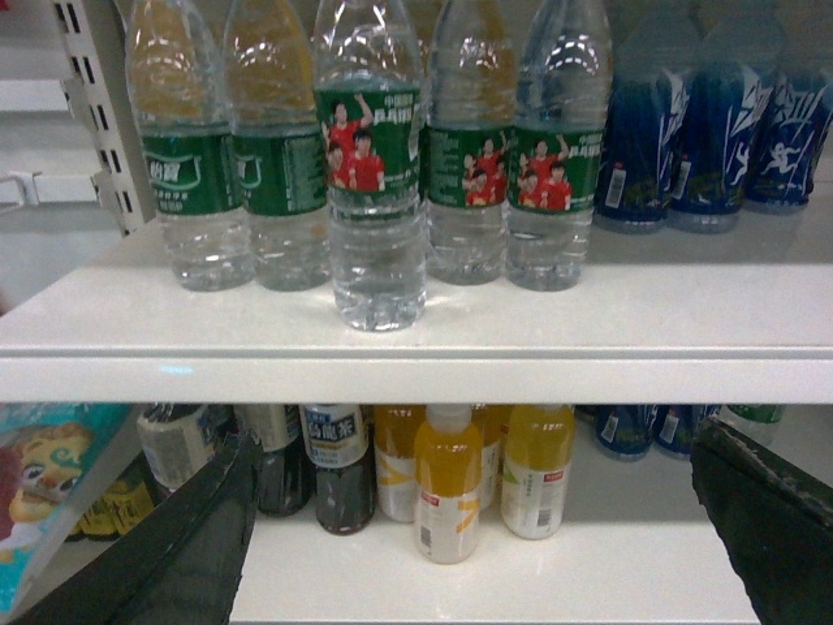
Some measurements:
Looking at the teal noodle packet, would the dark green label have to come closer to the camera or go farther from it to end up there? farther
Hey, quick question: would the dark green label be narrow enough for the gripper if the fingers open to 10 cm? yes
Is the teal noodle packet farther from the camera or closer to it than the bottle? farther
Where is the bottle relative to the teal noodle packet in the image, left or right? right
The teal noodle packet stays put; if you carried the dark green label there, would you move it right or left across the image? left
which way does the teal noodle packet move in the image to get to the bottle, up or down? up
